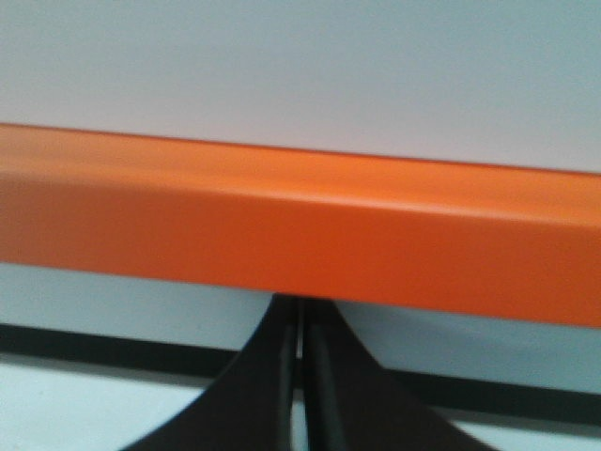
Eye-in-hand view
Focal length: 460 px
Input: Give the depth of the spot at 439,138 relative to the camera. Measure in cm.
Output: 11 cm.
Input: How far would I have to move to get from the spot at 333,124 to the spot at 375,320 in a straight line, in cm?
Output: 6 cm.
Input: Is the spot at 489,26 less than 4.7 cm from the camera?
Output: Nope.
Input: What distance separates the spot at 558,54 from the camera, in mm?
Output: 93 mm.
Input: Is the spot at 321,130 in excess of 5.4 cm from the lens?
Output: Yep.
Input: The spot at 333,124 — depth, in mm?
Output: 109 mm.
